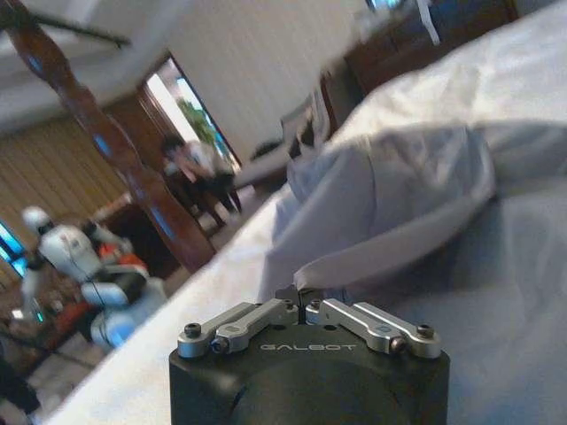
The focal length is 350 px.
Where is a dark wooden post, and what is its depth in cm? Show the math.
Position in the image: (44, 57)
Opposite edges: (99, 151), (123, 132)
Span in the image = sqrt((123 - 99)^2 + (151 - 132)^2) = 31 px
Physical span ≈ 7.2 cm
Depth = focal length * physical span / span in the image = 350 * 7.2 / 31 = 81.3 cm
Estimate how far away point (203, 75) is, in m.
4.307
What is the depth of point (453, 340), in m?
0.200
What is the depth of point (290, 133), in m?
4.044
